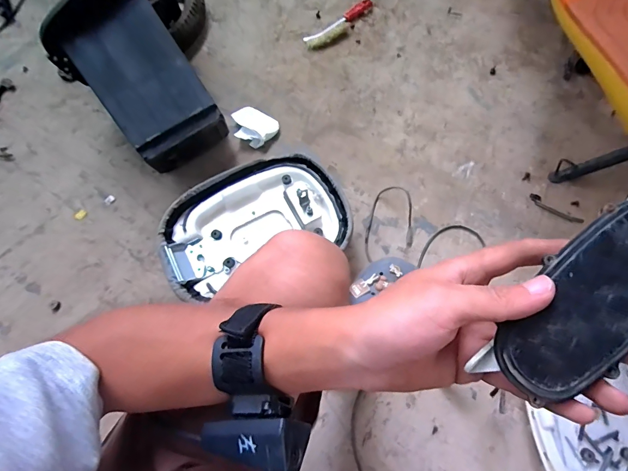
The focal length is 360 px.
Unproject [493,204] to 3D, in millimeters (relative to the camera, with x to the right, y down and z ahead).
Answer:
(395, -68, 766)

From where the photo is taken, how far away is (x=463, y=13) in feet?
3.17

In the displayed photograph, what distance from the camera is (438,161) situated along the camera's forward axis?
0.82 m

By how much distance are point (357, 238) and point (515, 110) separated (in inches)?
20.03

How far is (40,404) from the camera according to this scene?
0.758 ft

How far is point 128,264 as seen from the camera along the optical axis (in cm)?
80.0

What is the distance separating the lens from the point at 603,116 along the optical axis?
80.4cm

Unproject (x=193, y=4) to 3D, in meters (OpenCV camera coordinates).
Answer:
(-0.310, -0.604, 0.967)

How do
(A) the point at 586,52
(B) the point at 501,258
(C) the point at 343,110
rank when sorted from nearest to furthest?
(B) the point at 501,258 < (A) the point at 586,52 < (C) the point at 343,110

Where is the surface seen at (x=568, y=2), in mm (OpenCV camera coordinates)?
(491, -449, 662)

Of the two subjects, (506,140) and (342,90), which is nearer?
(506,140)

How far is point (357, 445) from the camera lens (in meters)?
0.64

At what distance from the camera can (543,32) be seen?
0.92m

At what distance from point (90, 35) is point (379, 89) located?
2.013 feet

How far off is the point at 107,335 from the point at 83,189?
0.72 meters

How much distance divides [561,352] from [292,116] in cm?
81.1

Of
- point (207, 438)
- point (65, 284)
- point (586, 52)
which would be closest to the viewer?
point (207, 438)

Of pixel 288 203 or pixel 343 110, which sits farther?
pixel 343 110

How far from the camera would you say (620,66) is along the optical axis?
1.989 ft

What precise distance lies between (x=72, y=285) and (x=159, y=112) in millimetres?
401

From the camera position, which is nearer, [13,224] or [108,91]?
[108,91]

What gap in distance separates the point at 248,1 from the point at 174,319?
42.27 inches

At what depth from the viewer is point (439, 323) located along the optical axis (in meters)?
0.18
